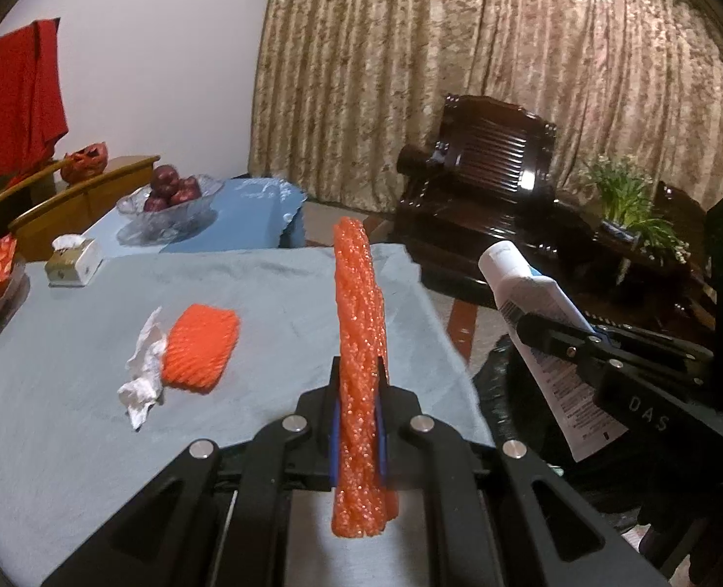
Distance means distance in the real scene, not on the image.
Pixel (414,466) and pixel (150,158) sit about 1555mm from each other.
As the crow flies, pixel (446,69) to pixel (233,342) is 1987mm.
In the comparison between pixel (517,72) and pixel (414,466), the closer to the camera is pixel (414,466).
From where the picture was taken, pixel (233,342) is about 318mm away.
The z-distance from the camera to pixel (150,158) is 1048mm.
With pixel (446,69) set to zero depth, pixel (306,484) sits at -1391mm.
